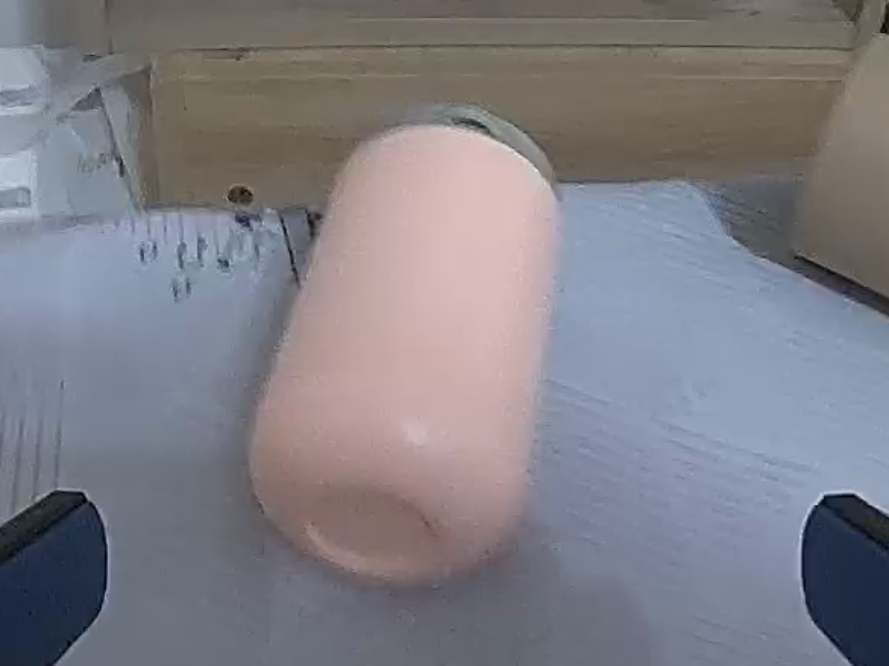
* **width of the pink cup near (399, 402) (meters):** 0.06
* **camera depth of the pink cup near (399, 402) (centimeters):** 23
